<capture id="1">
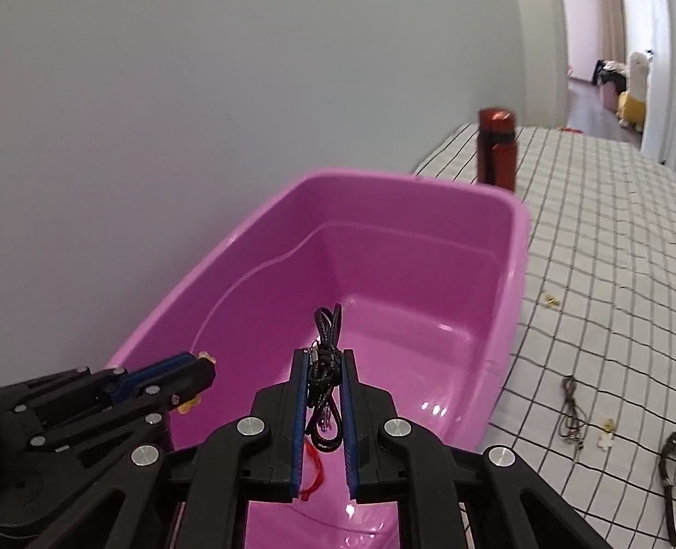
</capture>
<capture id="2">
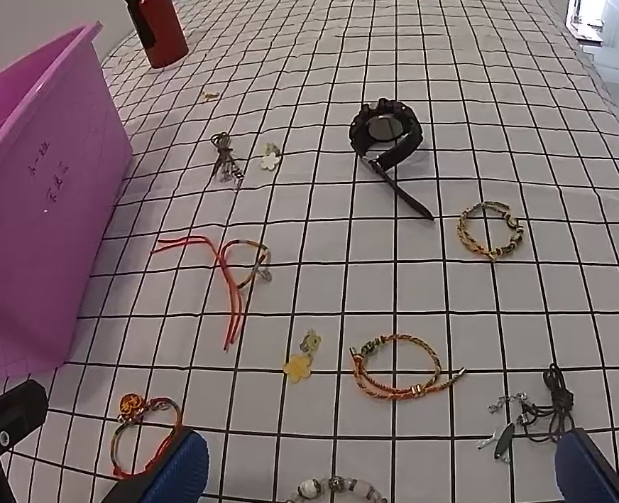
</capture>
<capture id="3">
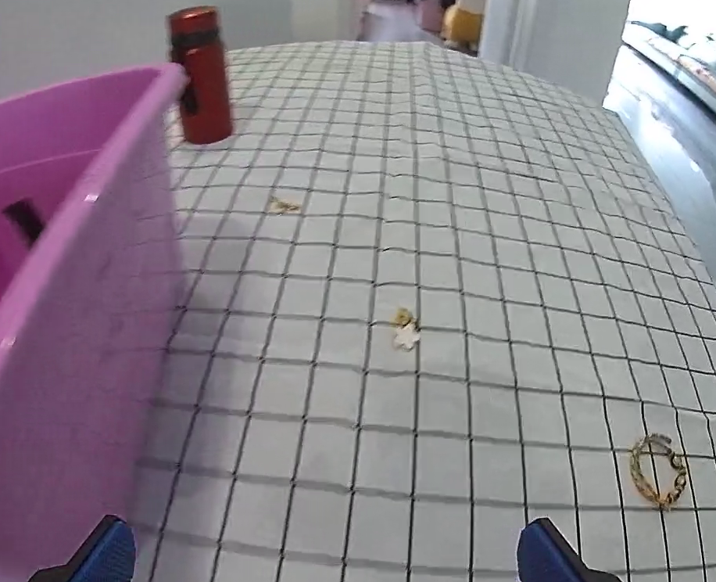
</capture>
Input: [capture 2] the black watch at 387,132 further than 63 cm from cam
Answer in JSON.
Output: {"answer": false}
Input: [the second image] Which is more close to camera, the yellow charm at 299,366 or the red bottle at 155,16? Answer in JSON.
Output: {"answer": "yellow charm"}
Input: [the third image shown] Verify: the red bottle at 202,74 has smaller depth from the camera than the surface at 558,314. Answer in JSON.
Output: {"answer": false}
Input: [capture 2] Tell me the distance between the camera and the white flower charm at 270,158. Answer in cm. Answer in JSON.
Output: {"answer_cm": 44.6}
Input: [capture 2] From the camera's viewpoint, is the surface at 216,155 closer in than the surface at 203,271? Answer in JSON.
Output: {"answer": false}
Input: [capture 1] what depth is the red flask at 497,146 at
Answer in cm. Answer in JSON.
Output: {"answer_cm": 45.0}
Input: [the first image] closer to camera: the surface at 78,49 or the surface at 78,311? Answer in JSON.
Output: {"answer": "surface at 78,49"}
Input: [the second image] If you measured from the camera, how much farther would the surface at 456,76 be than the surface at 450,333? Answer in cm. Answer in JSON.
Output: {"answer_cm": 20.5}
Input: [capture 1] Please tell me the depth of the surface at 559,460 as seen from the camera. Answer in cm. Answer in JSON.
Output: {"answer_cm": 24.9}
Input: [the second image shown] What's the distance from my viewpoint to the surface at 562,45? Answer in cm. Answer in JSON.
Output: {"answer_cm": 53.9}
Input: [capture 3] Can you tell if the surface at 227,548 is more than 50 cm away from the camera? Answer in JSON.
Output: {"answer": false}
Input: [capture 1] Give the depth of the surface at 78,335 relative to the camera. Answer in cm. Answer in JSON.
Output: {"answer_cm": 25.9}
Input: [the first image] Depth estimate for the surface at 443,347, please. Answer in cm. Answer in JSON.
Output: {"answer_cm": 37.8}
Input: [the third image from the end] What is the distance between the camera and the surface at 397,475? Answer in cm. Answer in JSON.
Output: {"answer_cm": 6.6}
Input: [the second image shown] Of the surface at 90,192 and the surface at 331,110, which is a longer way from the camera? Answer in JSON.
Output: {"answer": "surface at 331,110"}
